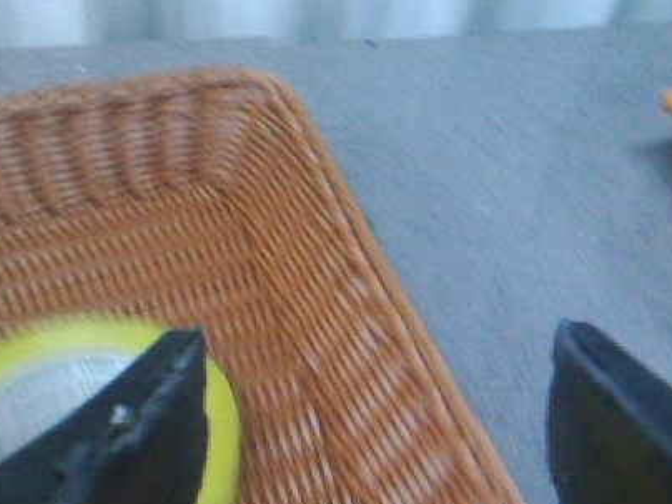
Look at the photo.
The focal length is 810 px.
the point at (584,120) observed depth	54.2 centimeters.
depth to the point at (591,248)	45.6 centimeters.
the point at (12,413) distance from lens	30.4 centimeters.
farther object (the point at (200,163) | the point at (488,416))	The point at (200,163).
